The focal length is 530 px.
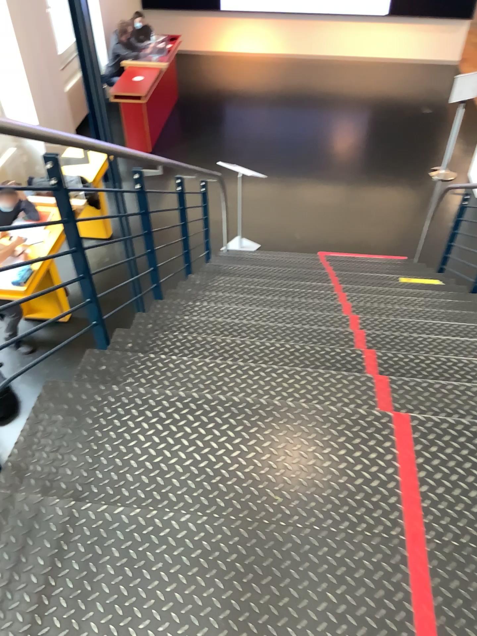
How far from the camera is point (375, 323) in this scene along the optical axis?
112 inches

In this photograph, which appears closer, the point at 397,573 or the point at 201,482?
the point at 397,573

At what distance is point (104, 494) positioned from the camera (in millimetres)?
1440

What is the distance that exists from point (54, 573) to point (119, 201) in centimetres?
172

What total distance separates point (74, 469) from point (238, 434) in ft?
1.57

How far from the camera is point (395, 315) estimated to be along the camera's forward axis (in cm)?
307

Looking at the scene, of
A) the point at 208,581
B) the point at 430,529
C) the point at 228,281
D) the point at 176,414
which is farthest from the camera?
the point at 228,281

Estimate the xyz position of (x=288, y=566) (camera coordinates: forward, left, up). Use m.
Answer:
(1.30, -0.12, -0.63)

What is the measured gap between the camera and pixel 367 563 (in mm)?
1303

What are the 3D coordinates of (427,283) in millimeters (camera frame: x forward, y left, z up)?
(4348, -1561, 231)

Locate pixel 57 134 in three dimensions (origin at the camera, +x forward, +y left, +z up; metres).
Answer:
(1.55, 0.53, 0.52)

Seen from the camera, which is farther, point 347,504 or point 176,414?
point 176,414

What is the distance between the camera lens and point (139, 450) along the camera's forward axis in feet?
5.09

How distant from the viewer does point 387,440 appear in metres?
1.58

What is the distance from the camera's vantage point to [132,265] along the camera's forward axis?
288 centimetres

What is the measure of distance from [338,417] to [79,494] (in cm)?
81

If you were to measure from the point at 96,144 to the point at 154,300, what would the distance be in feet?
4.94

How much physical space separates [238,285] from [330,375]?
1797 mm

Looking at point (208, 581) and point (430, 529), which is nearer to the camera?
point (208, 581)

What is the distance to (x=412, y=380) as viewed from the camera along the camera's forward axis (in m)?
2.04

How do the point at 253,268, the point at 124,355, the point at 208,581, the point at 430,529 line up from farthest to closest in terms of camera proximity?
the point at 253,268
the point at 124,355
the point at 430,529
the point at 208,581

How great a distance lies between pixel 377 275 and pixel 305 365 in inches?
106

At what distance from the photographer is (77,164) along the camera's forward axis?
6.29ft
